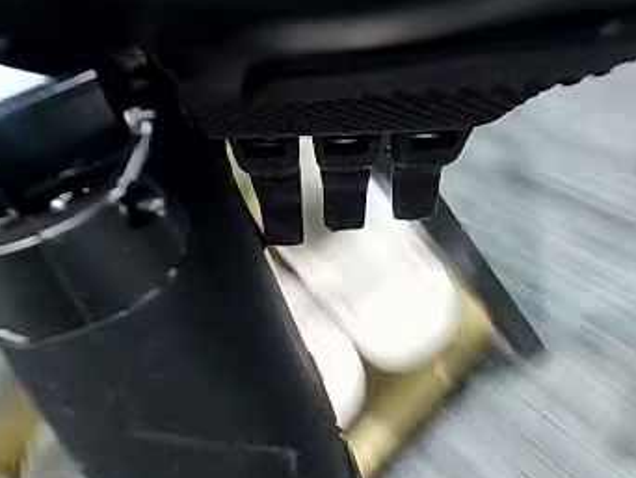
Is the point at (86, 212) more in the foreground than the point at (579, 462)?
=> yes
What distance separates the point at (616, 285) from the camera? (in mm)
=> about 683 mm
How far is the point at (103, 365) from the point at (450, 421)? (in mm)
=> about 705 mm
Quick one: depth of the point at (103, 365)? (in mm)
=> about 60 mm
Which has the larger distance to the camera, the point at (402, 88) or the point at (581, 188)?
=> the point at (581, 188)
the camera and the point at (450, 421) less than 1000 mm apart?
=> yes
